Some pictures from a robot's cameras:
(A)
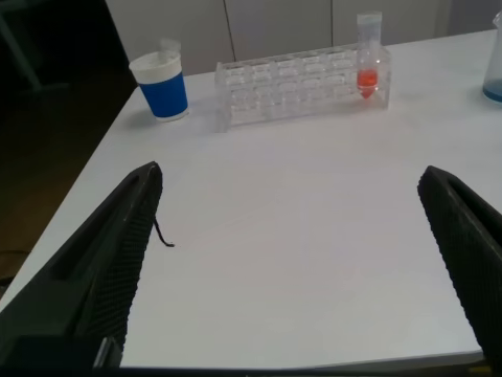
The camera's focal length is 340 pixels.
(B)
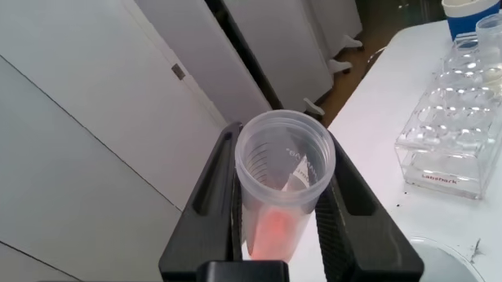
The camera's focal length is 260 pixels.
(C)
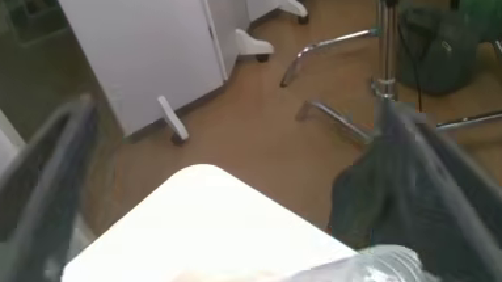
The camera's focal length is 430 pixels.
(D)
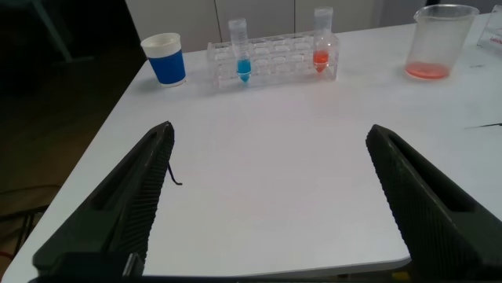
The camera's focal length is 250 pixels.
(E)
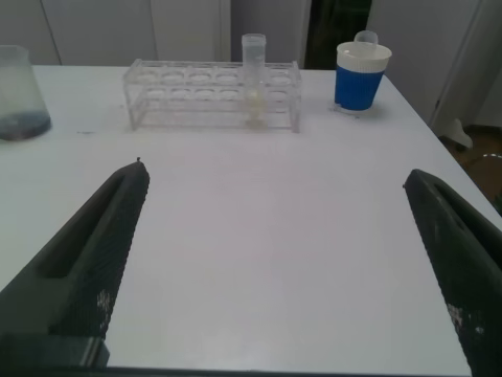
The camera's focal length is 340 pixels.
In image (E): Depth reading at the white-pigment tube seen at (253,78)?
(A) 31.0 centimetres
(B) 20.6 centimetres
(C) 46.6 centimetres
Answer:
(C)
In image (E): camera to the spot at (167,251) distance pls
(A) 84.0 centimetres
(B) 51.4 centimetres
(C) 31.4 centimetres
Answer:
(C)
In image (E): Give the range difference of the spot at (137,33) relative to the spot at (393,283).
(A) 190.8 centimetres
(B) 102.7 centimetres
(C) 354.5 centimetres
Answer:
(B)
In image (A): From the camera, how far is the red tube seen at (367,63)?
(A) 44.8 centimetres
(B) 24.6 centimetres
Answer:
(A)
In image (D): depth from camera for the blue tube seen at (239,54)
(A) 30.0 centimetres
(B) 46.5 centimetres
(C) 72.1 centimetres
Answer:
(B)
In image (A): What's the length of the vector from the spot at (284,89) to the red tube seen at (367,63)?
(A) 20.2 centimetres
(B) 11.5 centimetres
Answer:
(B)
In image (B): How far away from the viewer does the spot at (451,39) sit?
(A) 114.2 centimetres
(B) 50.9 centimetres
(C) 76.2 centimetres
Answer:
(B)
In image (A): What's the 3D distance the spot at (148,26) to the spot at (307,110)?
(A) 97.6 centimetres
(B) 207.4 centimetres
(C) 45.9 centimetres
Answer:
(A)
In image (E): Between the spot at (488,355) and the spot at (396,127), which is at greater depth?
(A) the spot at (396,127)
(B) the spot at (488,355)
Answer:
(A)
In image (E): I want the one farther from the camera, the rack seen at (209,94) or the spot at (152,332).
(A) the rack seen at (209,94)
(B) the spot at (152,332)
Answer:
(A)
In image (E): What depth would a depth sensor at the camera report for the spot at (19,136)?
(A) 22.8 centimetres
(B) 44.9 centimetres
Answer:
(B)
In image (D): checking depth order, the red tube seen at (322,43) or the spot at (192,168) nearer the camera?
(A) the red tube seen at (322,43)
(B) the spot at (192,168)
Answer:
(B)
